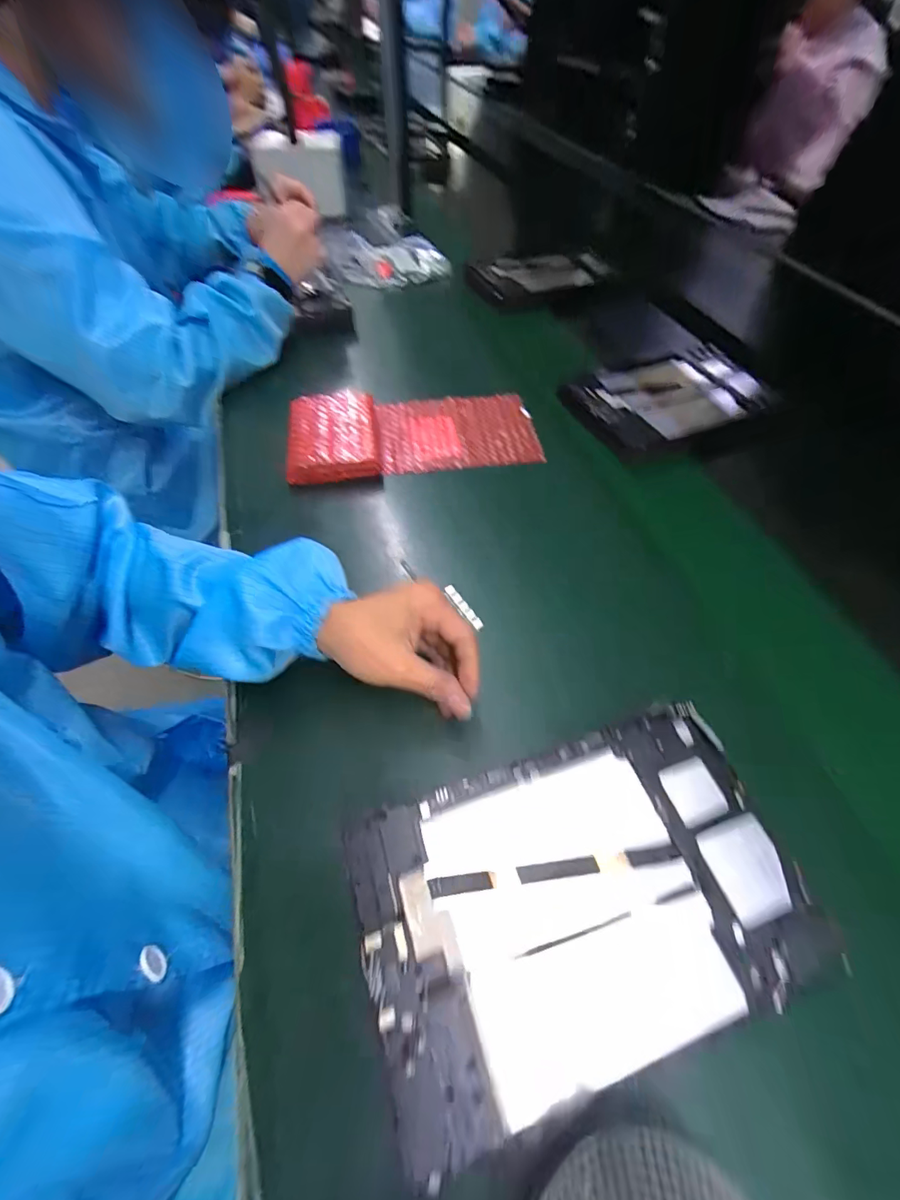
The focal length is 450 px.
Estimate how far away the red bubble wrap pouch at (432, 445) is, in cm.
51.8
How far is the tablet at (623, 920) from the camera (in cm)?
25.3
